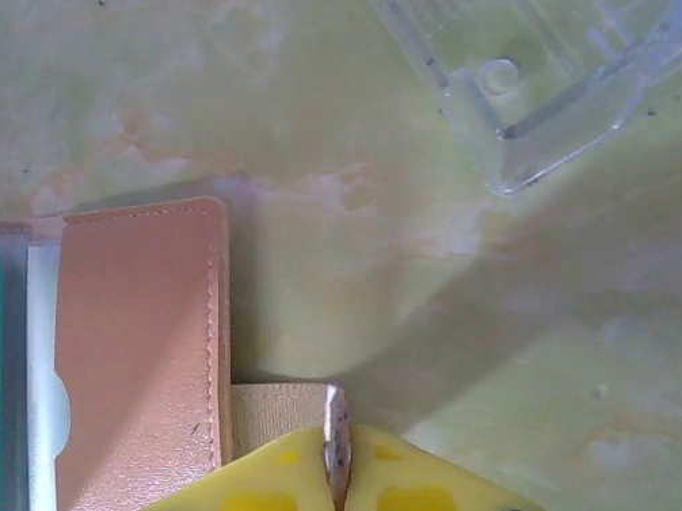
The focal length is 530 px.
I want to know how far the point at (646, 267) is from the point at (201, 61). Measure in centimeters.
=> Around 10.6 centimetres, point to point.
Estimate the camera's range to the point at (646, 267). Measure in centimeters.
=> 8.8 centimetres from the camera.
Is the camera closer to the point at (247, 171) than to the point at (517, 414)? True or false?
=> false
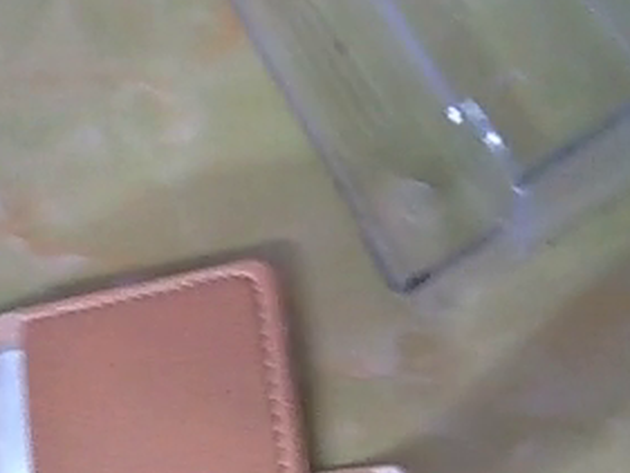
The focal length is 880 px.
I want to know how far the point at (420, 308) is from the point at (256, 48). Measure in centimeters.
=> Around 6.3 centimetres, point to point.
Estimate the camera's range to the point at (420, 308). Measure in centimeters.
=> 16.1 centimetres from the camera.
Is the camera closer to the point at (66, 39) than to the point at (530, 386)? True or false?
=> false
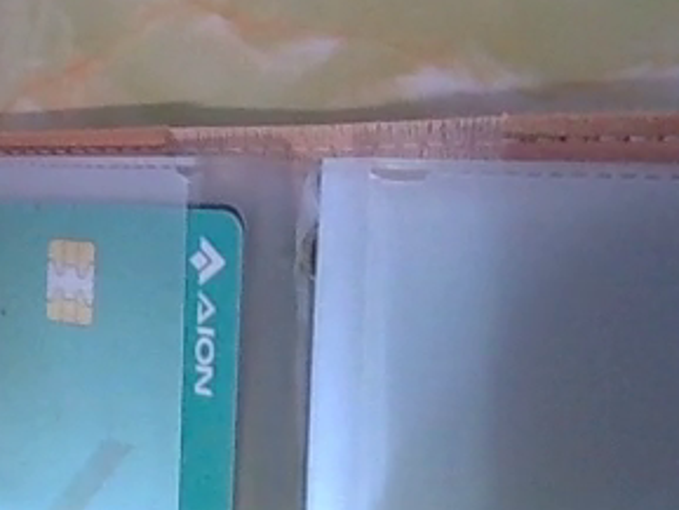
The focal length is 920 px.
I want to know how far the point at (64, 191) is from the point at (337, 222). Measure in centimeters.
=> Around 3.9 centimetres, point to point.
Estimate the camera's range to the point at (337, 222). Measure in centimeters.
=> 11.0 centimetres from the camera.
